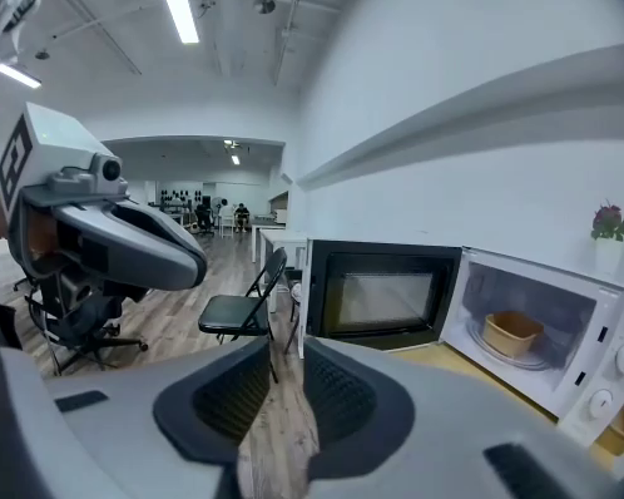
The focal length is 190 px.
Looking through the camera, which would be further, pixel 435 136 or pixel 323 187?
pixel 323 187

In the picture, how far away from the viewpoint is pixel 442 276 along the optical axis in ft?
1.290

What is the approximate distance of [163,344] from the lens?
1.090 m

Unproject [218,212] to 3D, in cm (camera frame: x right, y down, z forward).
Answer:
(-233.6, -93.9, 434.1)

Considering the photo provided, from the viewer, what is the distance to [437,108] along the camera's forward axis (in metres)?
0.592

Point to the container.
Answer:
[511, 332]

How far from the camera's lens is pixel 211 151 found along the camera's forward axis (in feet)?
12.666

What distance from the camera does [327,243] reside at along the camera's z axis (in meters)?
0.319

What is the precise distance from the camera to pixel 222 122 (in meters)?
2.474

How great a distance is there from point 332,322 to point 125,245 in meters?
0.353

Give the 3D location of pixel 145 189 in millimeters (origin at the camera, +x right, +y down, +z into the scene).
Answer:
(-4136, -1517, 3561)

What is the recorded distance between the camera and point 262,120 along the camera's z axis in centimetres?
265.2

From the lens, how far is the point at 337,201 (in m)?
1.878

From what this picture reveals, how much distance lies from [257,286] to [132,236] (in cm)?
132.6

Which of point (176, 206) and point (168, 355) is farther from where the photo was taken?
point (176, 206)

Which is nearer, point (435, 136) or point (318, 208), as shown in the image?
point (435, 136)

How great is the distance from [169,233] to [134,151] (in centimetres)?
575.5

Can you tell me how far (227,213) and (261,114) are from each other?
251.7 cm
